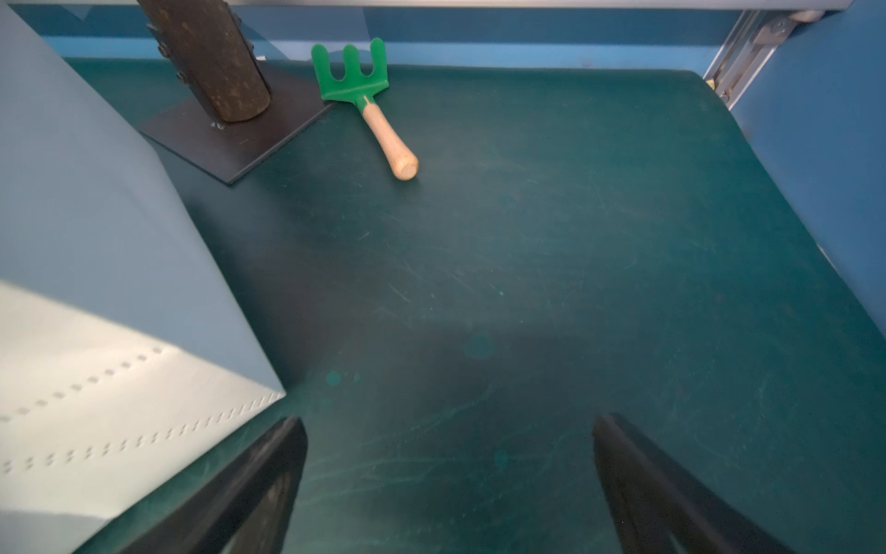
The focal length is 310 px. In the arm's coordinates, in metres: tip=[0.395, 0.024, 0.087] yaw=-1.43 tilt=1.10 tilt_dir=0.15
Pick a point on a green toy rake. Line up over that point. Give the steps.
Green toy rake: at (358, 87)
Where the gripper would land: (454, 468)
Error right in the image ≈ -0.099 m
Error up in the image ≈ 0.315 m
Image right, in the arm's axes = (cos(yaw), sin(yaw)) = (cos(-1.43), sin(-1.43)) = (0.140, -0.990)
Image up, in the arm's axes = (-sin(yaw), cos(yaw)) = (0.990, 0.140)
Move = error right · image right + error up · image up = -0.099 · (0.140, -0.990) + 0.315 · (0.990, 0.140) = (0.298, 0.142) m
New position = tip + move = (0.395, 0.024) + (0.298, 0.142) = (0.693, 0.166) m
Distance to move = √(0.298² + 0.142²) = 0.330 m
Lined up before moving (within 0.02 m)? 0.330 ≥ 0.02, so no
